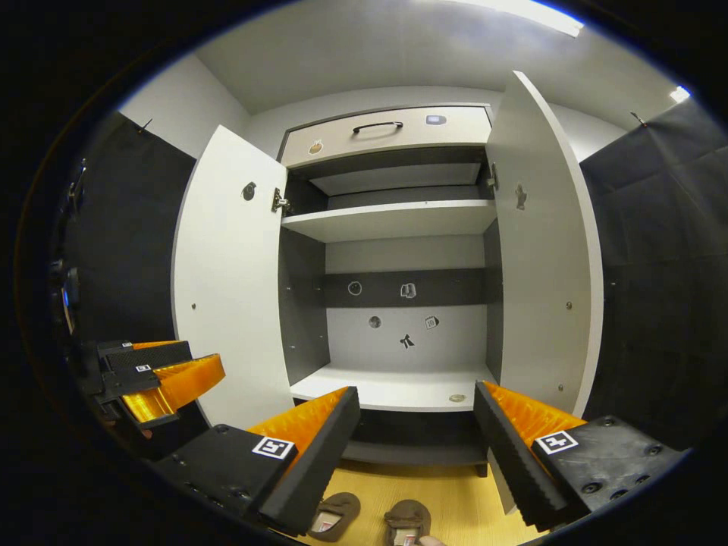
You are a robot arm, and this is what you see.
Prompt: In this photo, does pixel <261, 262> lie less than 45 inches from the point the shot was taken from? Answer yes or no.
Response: yes

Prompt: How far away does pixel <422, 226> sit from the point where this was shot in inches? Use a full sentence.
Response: Measured from the camera, pixel <422, 226> is 24 inches away.

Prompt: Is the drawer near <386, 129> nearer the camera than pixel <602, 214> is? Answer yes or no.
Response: yes

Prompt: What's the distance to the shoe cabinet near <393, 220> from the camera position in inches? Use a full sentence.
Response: In camera coordinates, the shoe cabinet near <393, 220> has a depth of 22 inches.

